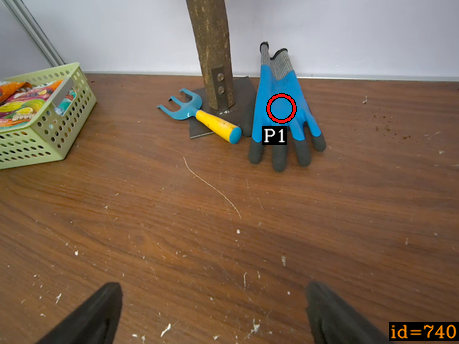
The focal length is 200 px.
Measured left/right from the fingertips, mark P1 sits 4.8 inches right.
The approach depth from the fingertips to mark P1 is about 11.0 inches.
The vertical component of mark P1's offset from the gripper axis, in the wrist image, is 1.6 inches up.
